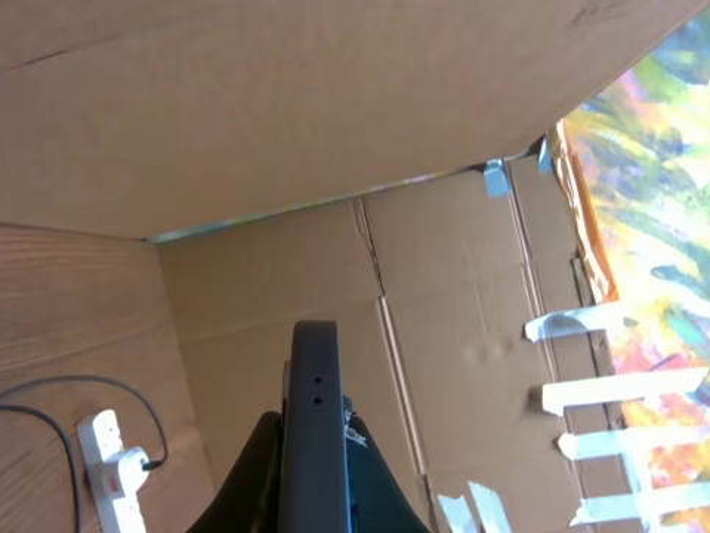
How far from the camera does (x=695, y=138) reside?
989 millimetres

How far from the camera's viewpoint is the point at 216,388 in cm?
97.8

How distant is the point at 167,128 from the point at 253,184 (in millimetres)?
282

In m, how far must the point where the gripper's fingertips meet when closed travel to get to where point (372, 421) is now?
0.931

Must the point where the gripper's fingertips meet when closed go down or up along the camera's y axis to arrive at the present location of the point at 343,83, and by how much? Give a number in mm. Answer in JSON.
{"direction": "up", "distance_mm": 187}

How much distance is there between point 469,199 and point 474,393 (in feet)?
1.271

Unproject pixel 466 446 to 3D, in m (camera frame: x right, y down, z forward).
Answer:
(0.223, 0.362, 0.984)

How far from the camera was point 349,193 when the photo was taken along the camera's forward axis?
957 mm

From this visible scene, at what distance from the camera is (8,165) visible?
37.4 cm

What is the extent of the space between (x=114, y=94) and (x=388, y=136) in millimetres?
365

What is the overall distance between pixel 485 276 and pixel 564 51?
0.568 m

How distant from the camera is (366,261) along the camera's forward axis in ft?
3.201

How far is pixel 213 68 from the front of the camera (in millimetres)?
317

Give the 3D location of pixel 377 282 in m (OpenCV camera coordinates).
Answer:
(0.044, 0.031, 0.977)

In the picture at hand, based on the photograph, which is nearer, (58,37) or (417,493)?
(58,37)

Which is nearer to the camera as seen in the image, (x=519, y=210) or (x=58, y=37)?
(x=58, y=37)

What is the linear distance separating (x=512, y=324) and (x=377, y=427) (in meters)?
0.339

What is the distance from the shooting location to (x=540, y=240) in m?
0.974

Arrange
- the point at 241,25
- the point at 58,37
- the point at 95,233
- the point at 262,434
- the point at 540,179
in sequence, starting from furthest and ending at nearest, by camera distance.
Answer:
the point at 540,179
the point at 95,233
the point at 241,25
the point at 58,37
the point at 262,434

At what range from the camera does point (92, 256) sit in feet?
2.353

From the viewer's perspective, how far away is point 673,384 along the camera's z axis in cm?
98.7

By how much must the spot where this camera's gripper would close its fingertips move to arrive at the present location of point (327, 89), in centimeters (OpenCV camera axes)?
(-1.6, -18.5, 31.4)

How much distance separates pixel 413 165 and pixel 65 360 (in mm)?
607

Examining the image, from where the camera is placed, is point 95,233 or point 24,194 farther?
point 95,233

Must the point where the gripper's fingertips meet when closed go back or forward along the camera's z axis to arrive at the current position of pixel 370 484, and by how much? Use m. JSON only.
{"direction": "back", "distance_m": 0.030}

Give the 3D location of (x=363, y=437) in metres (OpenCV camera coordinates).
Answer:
(0.001, 0.028, 0.080)

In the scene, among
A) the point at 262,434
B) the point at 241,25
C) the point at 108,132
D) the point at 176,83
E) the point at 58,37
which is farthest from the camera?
the point at 108,132
